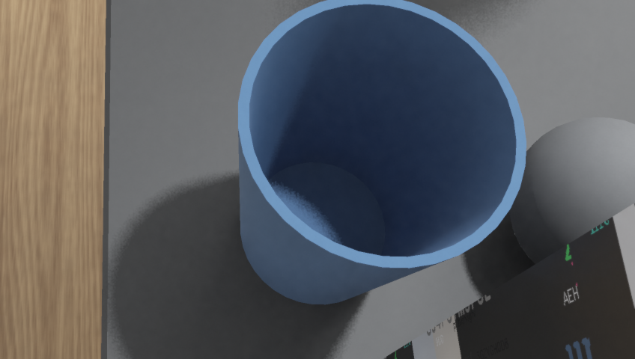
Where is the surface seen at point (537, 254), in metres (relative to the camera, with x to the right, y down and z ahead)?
(0.078, 0.027, 0.307)

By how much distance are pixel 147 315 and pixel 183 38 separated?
4.37 inches

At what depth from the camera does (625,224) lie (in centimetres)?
16.2

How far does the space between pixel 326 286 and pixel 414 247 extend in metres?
0.04

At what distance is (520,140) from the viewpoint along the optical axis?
24.4 centimetres

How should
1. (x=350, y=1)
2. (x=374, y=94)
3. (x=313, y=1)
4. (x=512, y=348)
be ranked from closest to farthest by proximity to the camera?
1. (x=512, y=348)
2. (x=350, y=1)
3. (x=374, y=94)
4. (x=313, y=1)

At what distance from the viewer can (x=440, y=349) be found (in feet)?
0.85

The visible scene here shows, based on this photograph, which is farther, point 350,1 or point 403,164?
point 403,164

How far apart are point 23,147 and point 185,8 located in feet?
3.07

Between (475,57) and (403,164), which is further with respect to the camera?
(403,164)

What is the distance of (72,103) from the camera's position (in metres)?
1.25

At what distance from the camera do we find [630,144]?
0.29 meters

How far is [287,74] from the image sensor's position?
264 millimetres

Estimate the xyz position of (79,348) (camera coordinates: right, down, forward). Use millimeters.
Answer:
(-311, 221, 1129)

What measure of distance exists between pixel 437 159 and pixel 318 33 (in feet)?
0.20

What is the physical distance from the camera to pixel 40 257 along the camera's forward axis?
3.807 feet

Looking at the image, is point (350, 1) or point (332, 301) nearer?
point (350, 1)

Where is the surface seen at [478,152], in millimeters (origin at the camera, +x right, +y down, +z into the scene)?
(49, -8, 264)

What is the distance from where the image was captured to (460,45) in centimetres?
25.4

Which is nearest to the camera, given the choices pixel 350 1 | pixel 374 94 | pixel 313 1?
pixel 350 1

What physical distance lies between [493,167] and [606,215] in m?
0.06

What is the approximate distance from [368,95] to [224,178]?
68 mm

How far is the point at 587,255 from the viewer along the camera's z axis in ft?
0.58
